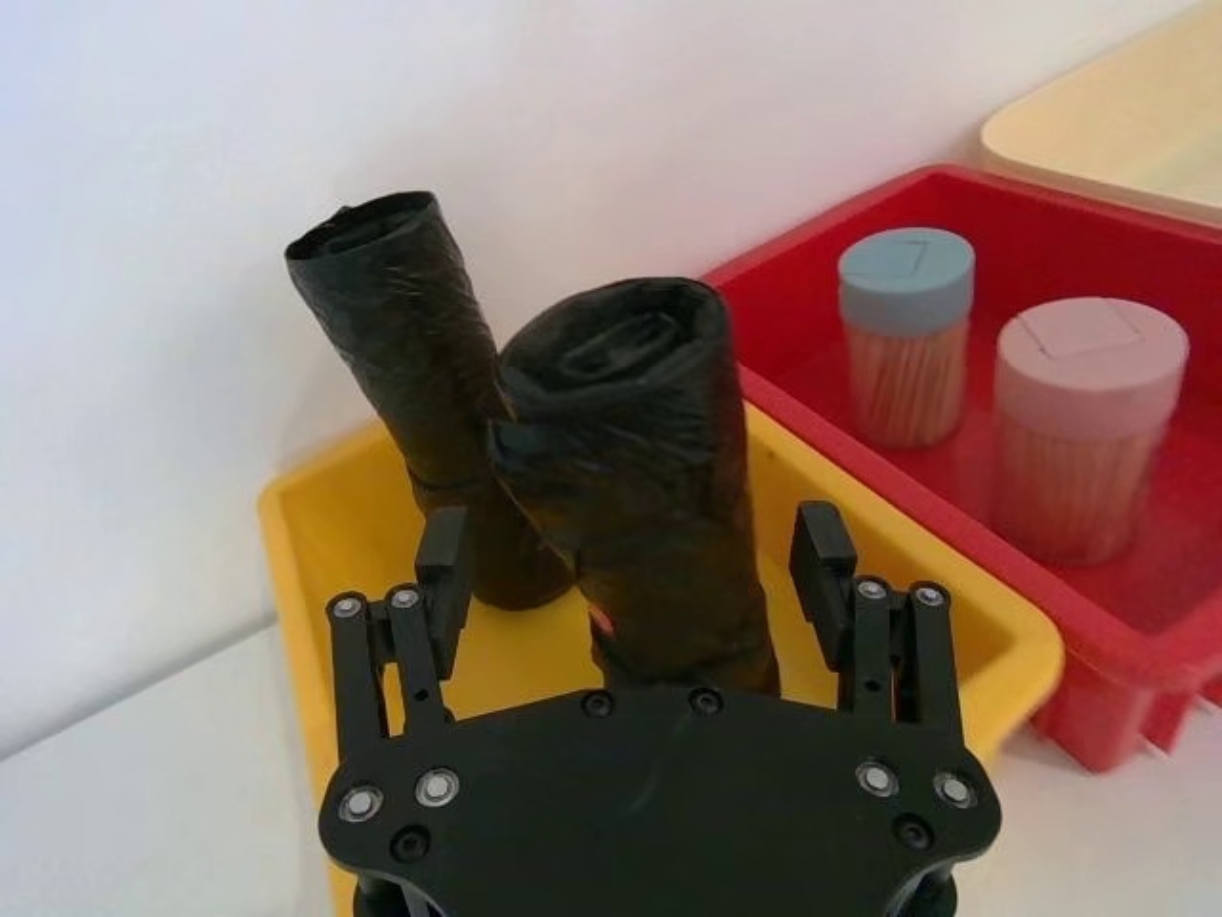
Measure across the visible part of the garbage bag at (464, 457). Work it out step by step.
Real size ≈ 16.9 cm
Edge pixels: (350, 209), (532, 605)
Size in pixels = √((532 - 350)² + (605 - 209)²) = 436 px
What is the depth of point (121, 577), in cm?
33.2
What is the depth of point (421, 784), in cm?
10.6
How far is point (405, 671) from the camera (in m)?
0.14
